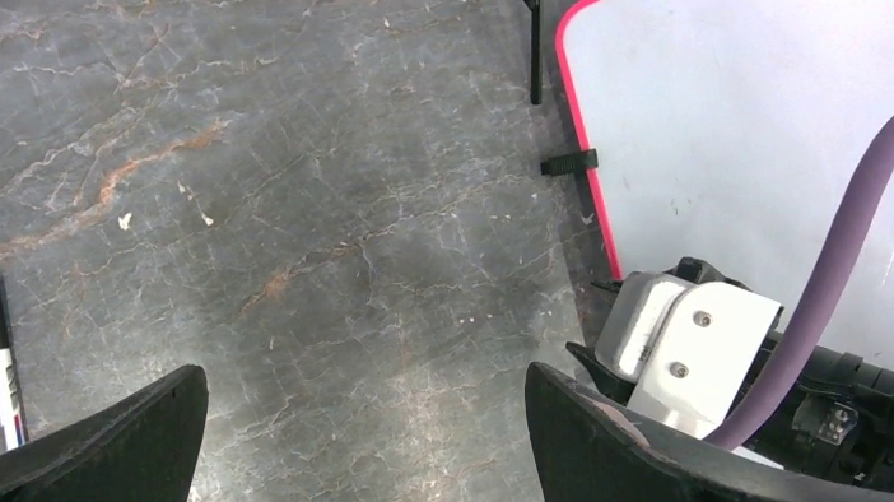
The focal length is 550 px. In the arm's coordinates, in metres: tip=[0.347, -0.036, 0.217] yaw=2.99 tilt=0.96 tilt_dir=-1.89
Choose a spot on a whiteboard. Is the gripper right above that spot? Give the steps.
Whiteboard: at (734, 96)
Where the gripper would land: (292, 355)
Gap right in the image ≈ 0.260 m
Gap up in the image ≈ 0.155 m
Image right, in the arm's axes = (cos(yaw), sin(yaw)) = (cos(2.99), sin(2.99)) = (-0.989, 0.151)
Image up, in the arm's axes = (-sin(yaw), cos(yaw)) = (-0.151, -0.989)
Move = gap right × image right + gap up × image up = 0.260 × (-0.989, 0.151) + 0.155 × (-0.151, -0.989) = (-0.281, -0.114) m
Target = tip + move = (0.347, -0.036) + (-0.281, -0.114) = (0.066, -0.150) m
Distance to move = √((-0.281)² + (-0.114)²) = 0.303 m
Lined up (within 0.02 m)? 0.303 ≥ 0.02, so no
